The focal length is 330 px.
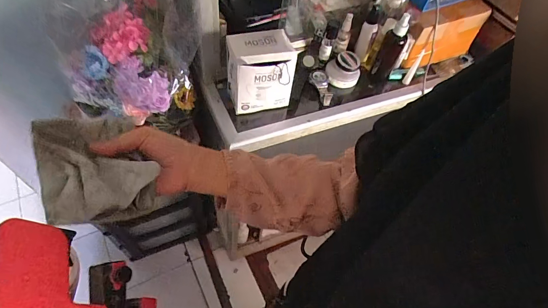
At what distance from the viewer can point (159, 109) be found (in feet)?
2.233

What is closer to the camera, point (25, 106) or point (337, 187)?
point (337, 187)

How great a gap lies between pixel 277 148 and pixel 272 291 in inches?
35.18

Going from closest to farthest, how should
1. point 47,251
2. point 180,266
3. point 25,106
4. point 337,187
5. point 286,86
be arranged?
point 47,251 < point 337,187 < point 286,86 < point 25,106 < point 180,266

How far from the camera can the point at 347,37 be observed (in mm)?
834

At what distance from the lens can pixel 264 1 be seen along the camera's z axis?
91.8 cm

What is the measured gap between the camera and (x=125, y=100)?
68.8 cm

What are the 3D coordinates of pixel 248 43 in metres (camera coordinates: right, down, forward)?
(-0.050, -0.213, 0.651)

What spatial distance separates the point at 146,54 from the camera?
27.84 inches

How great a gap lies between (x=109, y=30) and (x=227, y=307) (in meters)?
1.088

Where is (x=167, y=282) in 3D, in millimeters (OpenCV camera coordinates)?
(-457, 555, 1396)

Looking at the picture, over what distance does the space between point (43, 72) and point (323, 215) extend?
0.880 metres

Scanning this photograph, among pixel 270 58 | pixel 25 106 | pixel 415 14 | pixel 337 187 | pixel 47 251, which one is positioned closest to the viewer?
pixel 47 251

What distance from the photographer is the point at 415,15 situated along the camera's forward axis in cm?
77.1

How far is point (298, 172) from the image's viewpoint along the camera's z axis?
430 millimetres

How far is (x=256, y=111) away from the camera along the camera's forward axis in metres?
0.754

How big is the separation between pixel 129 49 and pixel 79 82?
122 mm

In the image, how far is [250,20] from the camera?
2.401 ft

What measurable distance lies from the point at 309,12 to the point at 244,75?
28.3 centimetres

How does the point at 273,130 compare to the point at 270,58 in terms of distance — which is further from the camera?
the point at 273,130

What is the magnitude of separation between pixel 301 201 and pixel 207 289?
1.214 metres

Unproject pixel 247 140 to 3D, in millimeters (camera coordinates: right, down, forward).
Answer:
(-58, -28, 718)

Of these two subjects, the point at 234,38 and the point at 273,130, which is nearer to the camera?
the point at 234,38
